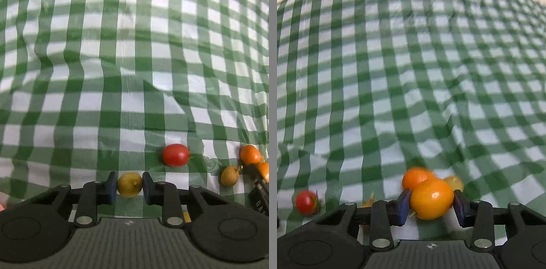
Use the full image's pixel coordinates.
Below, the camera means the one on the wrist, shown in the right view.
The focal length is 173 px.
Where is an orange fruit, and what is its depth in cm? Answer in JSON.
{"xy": [431, 198], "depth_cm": 12.3}
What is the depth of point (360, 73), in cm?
31.9
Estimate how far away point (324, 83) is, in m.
0.30
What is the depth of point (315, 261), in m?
0.04
